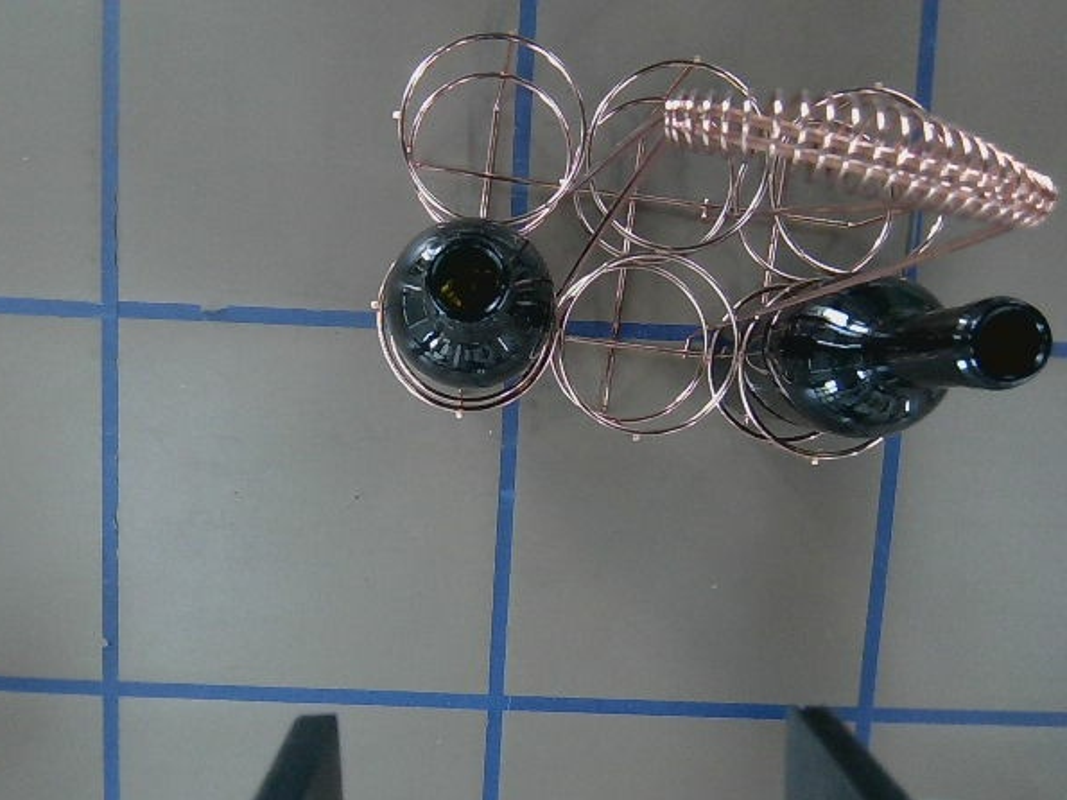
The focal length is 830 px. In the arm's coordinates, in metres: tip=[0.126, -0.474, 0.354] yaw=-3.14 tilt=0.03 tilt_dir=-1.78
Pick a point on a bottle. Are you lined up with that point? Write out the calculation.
Bottle: pixel (467, 295)
Going straight down, the gripper lands at: (514, 490)
Error right in the image ≈ -0.019 m
Error up in the image ≈ 0.094 m
Image right, in the arm's axes = (cos(yaw), sin(yaw)) = (cos(-3.14), sin(-3.14)) = (-1.000, -0.002)
Image up, in the arm's axes = (-sin(yaw), cos(yaw)) = (0.002, -1.000)
Move = error right × image right + error up × image up = -0.019 × (-1.000, -0.002) + 0.094 × (0.002, -1.000) = (0.019, -0.094) m
New position = tip + move = (0.126, -0.474) + (0.019, -0.094) = (0.145, -0.568) m
Distance to move = √(0.019² + (-0.094)²) = 0.096 m
Lined up (within 0.02 m)? 0.096 ≥ 0.02, so no
